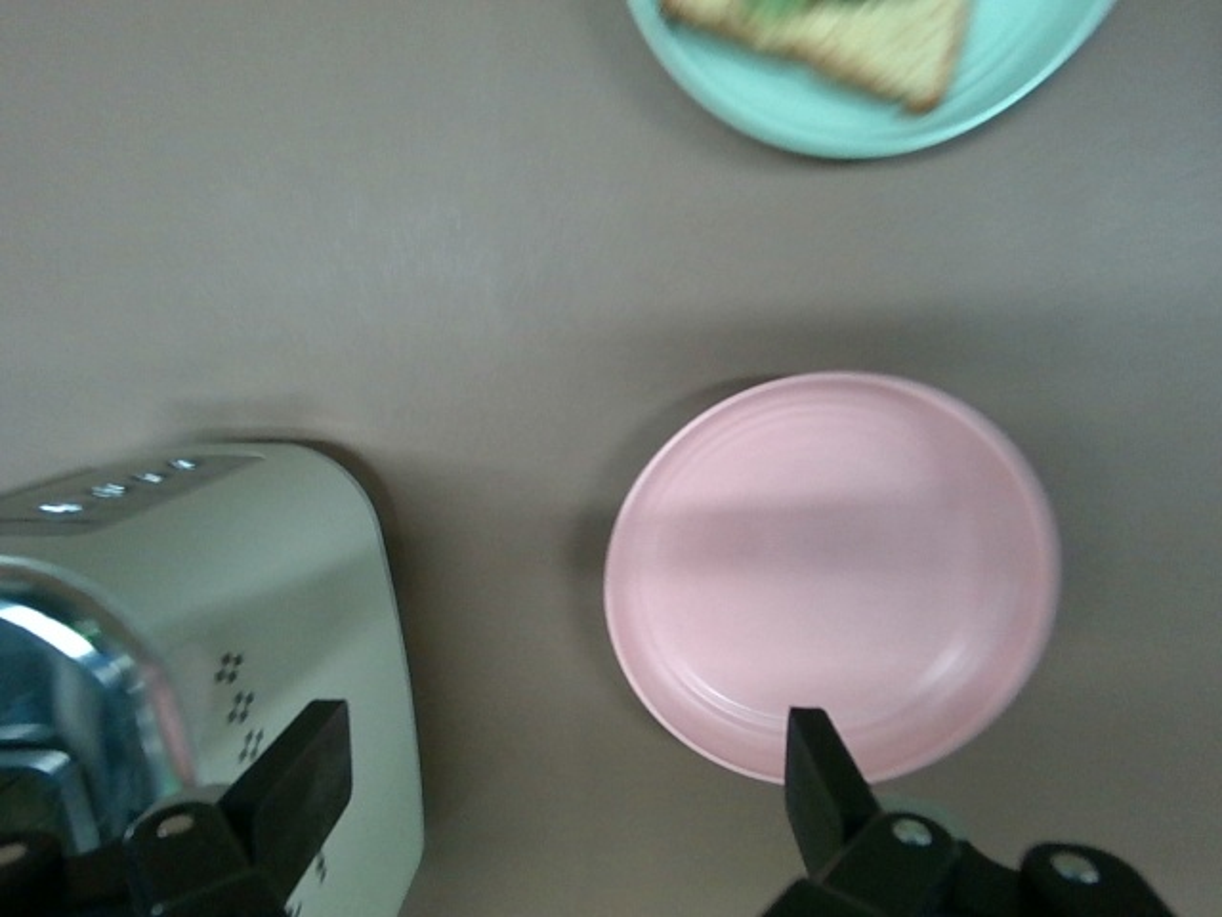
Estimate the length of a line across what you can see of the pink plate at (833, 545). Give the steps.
Physical size ≈ 21.0 cm
Opposite edges: (603, 581), (1058, 573)
Size in pixels = √((1058 − 603)² + (581 − 573)²) = 455 px
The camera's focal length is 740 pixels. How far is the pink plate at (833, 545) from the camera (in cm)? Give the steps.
Depth = focal length × physical size / size in pixels = 740 × 21.0 / 455 = 34.2 cm
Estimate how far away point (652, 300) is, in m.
0.330
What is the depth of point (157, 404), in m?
0.351
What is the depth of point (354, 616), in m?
0.303
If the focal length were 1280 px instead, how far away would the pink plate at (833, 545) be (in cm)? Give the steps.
Depth = focal length × physical size / size in pixels = 1280 × 21.0 / 455 = 59.1 cm
